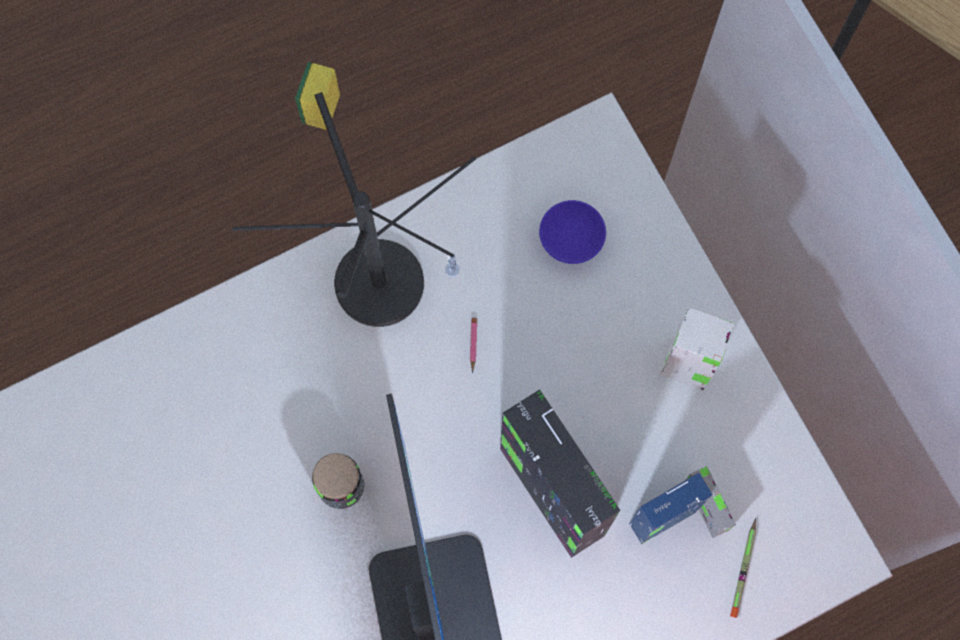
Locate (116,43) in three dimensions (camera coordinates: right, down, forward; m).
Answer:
(-0.813, -0.619, 3.561)

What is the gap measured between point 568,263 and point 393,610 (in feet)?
1.909

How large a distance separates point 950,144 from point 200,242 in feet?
5.430

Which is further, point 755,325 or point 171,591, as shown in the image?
point 755,325

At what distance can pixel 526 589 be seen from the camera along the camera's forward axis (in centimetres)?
232.4

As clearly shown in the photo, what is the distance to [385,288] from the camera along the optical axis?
7.959ft

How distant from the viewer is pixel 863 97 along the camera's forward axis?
3528 mm

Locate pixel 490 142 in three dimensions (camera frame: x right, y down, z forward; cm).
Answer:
(2.3, -39.1, 350.1)

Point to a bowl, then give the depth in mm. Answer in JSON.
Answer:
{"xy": [572, 232], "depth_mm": 2459}

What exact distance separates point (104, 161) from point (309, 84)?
1.431 m

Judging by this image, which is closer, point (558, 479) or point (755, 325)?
point (558, 479)

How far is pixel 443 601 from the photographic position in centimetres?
230.9

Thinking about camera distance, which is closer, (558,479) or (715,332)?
(558,479)

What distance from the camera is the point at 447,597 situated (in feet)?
7.582

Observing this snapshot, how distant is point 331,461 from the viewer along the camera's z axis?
2.271 meters

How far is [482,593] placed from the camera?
2312 millimetres

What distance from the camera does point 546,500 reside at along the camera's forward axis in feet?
7.267

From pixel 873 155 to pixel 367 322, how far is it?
2.564ft
